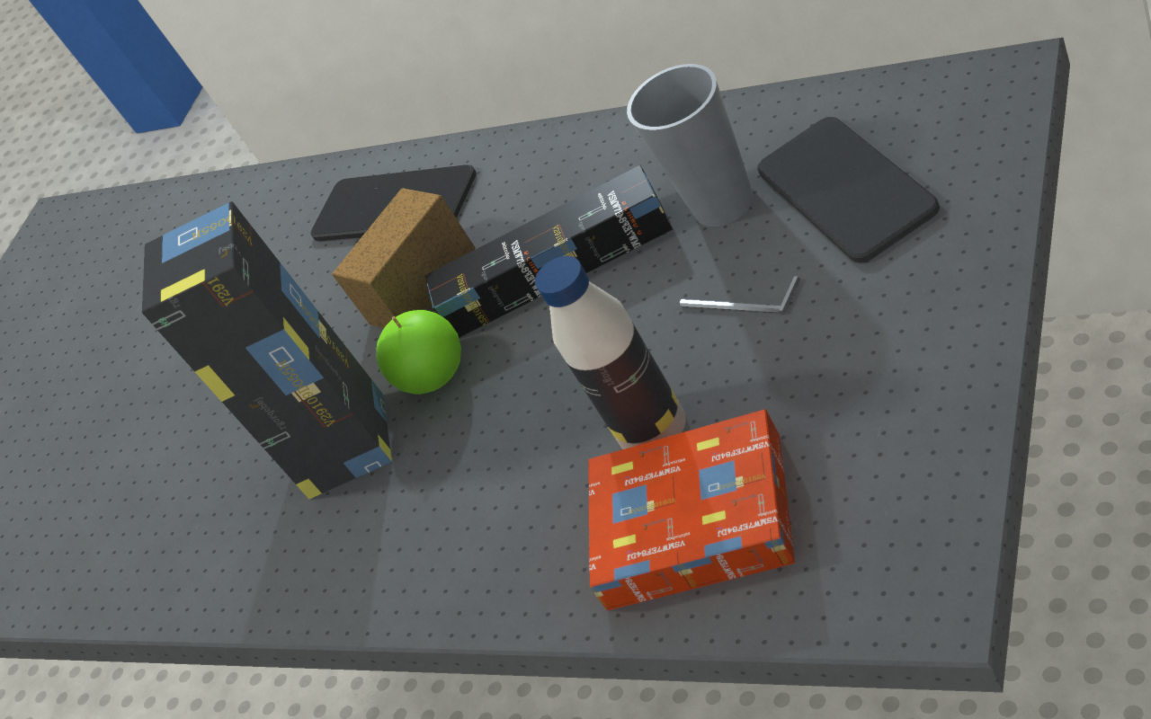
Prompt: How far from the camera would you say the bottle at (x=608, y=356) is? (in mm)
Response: 961 mm.

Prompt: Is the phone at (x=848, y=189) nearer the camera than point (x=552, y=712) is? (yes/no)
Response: Yes.

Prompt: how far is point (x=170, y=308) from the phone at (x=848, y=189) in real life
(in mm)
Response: It comes to 469 mm.

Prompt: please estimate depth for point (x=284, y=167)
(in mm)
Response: 1447 mm, roughly.

